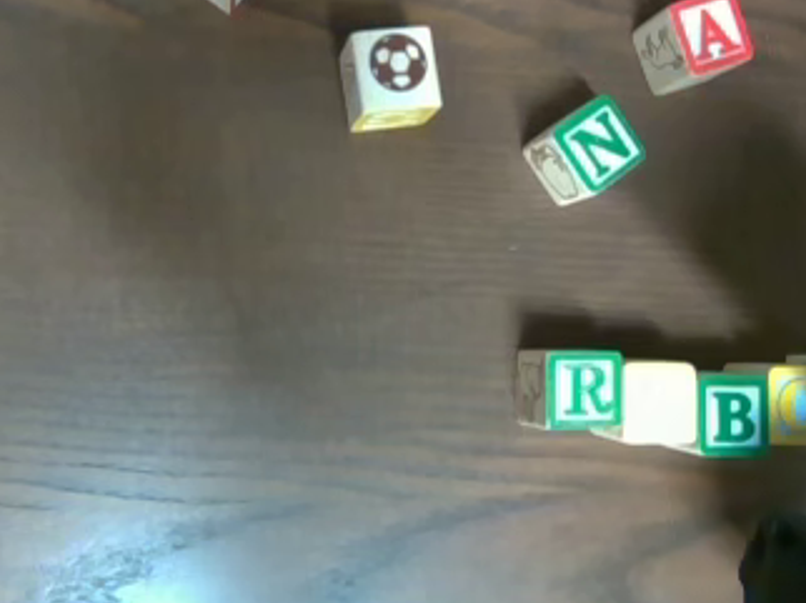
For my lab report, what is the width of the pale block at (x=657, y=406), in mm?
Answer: 30 mm
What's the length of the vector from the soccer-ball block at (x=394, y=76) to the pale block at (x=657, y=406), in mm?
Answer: 155 mm
